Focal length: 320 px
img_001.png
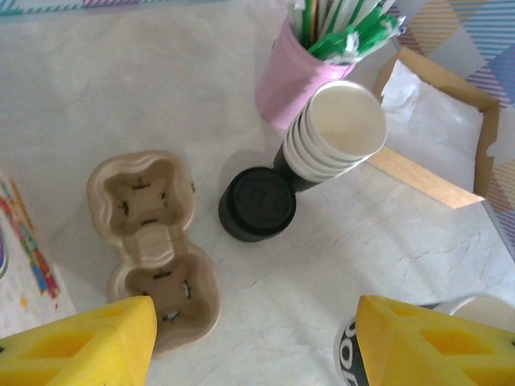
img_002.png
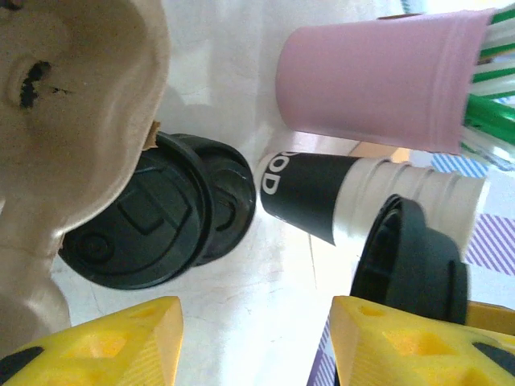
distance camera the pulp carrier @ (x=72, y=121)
117 millimetres

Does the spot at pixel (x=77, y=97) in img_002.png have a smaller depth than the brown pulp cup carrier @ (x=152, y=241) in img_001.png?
yep

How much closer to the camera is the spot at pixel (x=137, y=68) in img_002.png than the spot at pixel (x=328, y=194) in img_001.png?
376 millimetres

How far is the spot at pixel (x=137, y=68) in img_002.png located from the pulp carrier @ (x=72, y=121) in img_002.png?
31 millimetres

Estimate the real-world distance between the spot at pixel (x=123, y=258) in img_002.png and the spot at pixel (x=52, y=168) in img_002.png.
61 millimetres

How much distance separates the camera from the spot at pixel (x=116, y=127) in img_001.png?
442 millimetres

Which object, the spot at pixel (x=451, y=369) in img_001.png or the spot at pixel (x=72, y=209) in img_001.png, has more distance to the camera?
the spot at pixel (x=72, y=209) in img_001.png

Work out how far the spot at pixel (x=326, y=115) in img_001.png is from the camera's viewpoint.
323 millimetres

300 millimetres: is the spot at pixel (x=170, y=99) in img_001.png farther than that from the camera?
yep

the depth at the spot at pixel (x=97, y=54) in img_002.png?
121 millimetres

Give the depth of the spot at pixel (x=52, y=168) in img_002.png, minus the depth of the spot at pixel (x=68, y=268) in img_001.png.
-257 millimetres

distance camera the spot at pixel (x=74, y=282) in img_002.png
194 millimetres

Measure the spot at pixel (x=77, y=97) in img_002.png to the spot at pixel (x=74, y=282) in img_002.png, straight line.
127 millimetres

